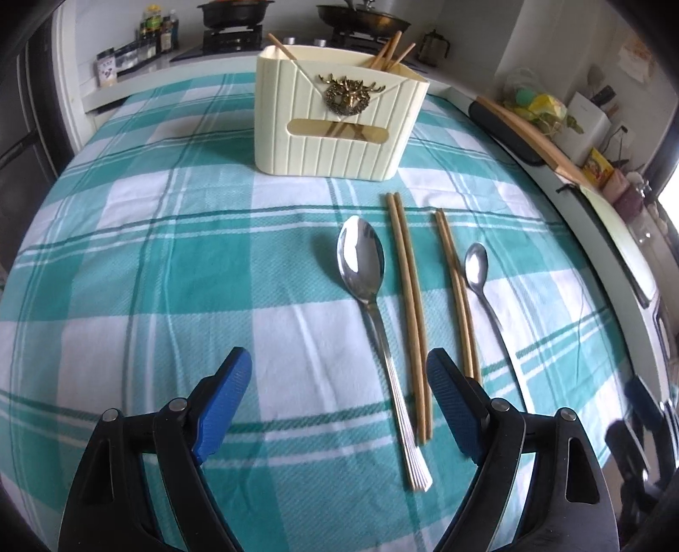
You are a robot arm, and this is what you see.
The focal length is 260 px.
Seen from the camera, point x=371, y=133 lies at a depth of 223 millimeters.
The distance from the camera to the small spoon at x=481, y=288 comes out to 218 millimeters.
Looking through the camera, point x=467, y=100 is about 510 millimeters away.
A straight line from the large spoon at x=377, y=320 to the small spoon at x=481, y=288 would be 113 millimeters long.
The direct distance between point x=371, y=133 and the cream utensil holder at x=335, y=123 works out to 37 millimeters.
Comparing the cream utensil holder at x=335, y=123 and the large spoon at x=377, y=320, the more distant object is the cream utensil holder.
